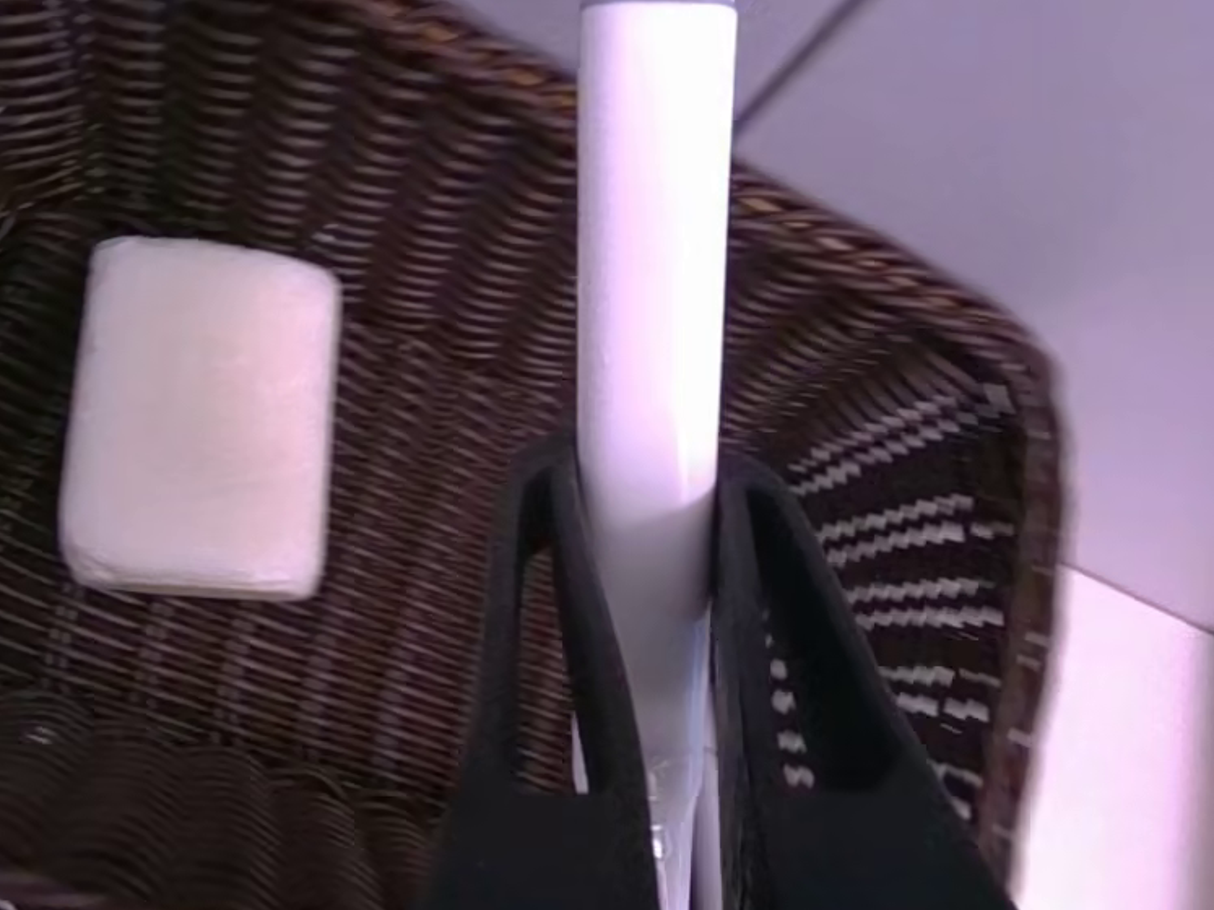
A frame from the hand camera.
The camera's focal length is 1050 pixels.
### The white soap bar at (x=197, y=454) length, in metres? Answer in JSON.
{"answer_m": 0.092}

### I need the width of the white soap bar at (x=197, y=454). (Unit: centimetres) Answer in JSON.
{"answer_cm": 6.5}

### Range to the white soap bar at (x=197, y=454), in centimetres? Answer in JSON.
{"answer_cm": 27.8}

